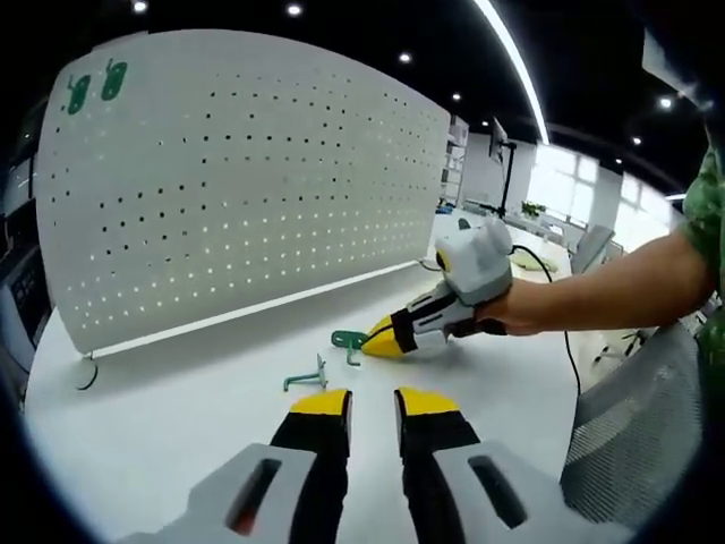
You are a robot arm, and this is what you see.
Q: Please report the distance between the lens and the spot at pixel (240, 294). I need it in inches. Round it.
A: approximately 11 in
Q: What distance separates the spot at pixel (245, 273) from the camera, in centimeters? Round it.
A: approximately 28 cm
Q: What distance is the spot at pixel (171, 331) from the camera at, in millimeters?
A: approximately 231 mm
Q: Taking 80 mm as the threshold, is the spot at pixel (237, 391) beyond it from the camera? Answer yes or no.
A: yes
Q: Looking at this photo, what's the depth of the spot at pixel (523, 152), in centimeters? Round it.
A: approximately 428 cm
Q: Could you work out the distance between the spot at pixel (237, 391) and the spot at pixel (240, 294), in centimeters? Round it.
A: approximately 14 cm
